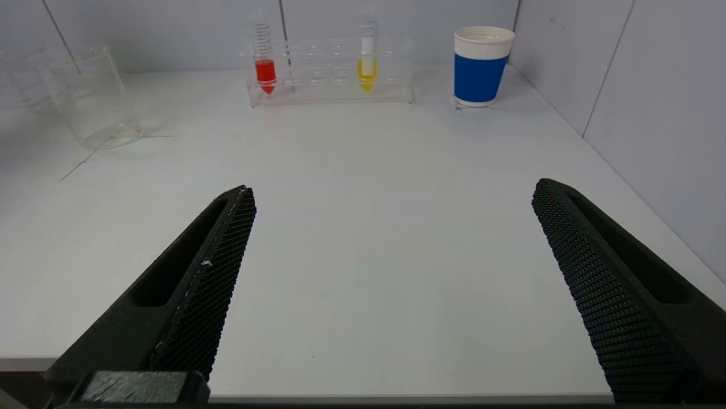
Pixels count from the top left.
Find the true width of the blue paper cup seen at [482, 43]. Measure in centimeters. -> 6.3
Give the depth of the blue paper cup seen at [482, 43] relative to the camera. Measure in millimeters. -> 455
